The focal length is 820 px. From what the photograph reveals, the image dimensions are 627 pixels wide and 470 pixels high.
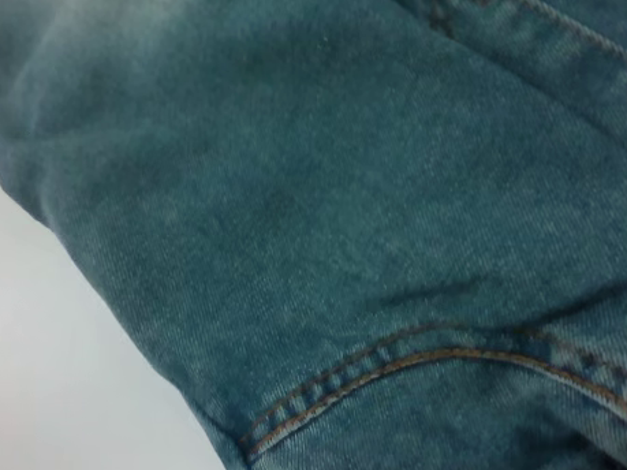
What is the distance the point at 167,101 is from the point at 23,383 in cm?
10.8

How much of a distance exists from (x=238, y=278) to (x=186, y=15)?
9.6 centimetres

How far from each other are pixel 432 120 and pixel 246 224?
6.5 centimetres

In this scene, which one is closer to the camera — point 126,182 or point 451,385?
point 451,385

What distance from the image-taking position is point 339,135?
257 mm

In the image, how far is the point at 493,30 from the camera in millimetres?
241

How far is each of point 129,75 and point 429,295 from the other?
0.443ft

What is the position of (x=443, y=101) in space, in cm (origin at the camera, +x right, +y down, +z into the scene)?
(3.8, -3.9, 24.4)

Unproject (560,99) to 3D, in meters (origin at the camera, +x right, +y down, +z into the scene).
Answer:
(0.069, -0.038, 0.232)

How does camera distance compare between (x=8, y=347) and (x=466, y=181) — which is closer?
(x=466, y=181)

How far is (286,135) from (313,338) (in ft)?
0.219

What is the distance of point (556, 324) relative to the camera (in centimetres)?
21.5

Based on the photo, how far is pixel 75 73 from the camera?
300 millimetres

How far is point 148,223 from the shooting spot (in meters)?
0.270

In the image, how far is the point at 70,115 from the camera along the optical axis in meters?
0.296

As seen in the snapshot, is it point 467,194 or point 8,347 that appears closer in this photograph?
point 467,194

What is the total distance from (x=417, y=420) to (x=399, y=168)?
0.240ft

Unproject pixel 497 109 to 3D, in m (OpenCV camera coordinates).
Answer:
(0.053, -0.036, 0.237)

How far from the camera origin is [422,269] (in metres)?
0.232

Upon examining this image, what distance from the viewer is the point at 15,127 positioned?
1.003ft

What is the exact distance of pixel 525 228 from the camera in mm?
223
